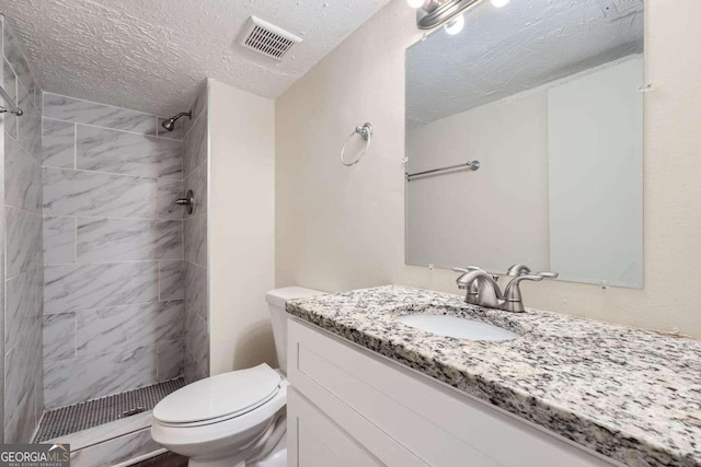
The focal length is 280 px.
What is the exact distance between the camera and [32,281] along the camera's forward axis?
149cm

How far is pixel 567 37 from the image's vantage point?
732 millimetres

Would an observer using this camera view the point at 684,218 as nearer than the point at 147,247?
Yes

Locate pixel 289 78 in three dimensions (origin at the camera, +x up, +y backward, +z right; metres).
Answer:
(0.92, -1.67, -0.36)

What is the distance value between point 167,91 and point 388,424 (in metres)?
2.15

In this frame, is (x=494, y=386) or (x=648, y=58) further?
(x=648, y=58)

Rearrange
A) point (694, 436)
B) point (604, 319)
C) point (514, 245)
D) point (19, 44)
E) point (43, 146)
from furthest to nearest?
point (43, 146) → point (19, 44) → point (514, 245) → point (604, 319) → point (694, 436)

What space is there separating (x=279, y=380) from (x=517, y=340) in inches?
43.8

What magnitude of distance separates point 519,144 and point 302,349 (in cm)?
83

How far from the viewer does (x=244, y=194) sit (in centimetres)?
178

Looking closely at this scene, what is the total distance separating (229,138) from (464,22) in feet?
4.46

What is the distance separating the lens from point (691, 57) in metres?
0.56

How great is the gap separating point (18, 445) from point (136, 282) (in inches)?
40.6

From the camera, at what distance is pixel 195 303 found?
1.87m

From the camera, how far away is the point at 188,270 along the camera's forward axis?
80.6 inches

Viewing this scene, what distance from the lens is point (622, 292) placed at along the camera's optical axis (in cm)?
63

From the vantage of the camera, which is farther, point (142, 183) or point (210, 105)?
point (142, 183)

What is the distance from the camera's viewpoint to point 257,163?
1827 mm

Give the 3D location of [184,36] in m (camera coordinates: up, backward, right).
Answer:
(0.90, -1.29, -0.76)

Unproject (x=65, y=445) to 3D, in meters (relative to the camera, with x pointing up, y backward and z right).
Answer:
(-0.98, -1.30, -1.31)

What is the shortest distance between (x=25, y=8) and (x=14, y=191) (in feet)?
2.44

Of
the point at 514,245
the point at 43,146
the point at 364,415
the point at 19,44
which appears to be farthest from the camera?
the point at 43,146

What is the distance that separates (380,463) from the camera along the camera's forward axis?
52cm
